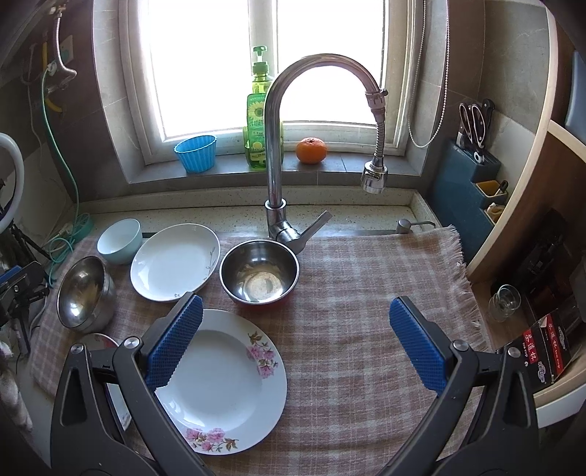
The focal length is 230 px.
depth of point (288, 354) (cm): 27.5
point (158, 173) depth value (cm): 53.8
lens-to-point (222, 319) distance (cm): 28.6
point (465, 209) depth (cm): 37.5
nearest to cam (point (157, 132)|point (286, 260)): point (286, 260)
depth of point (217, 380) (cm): 23.6
